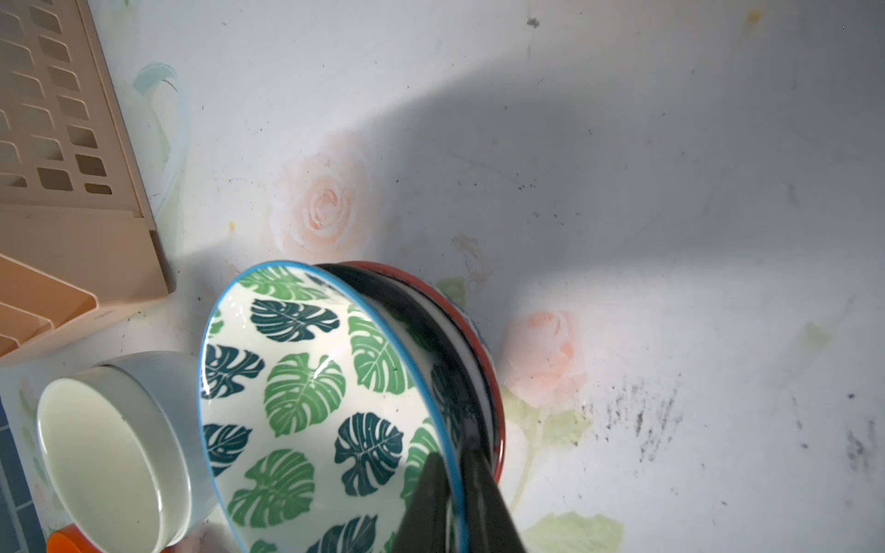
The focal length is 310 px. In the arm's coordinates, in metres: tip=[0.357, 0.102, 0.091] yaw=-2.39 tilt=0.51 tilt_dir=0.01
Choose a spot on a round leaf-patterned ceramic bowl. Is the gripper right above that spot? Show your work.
Round leaf-patterned ceramic bowl: at (327, 415)
Where the gripper would land: (505, 367)
Error right in the image ≈ -0.074 m
Error up in the image ≈ -0.017 m
Image right, in the arm's axes = (cos(yaw), sin(yaw)) = (cos(-2.39), sin(-2.39)) = (-0.731, -0.683)
Image up, in the arm's axes = (-sin(yaw), cos(yaw)) = (0.683, -0.731)
Move = error right × image right + error up × image up = -0.074 × (-0.731, -0.683) + (-0.017) × (0.683, -0.731) = (0.042, 0.063) m
Target = tip + move = (0.357, 0.102) + (0.042, 0.063) = (0.399, 0.165) m
Distance to move = √(0.042² + 0.063²) = 0.076 m
Lined up (within 0.02 m)? 0.076 ≥ 0.02, so no
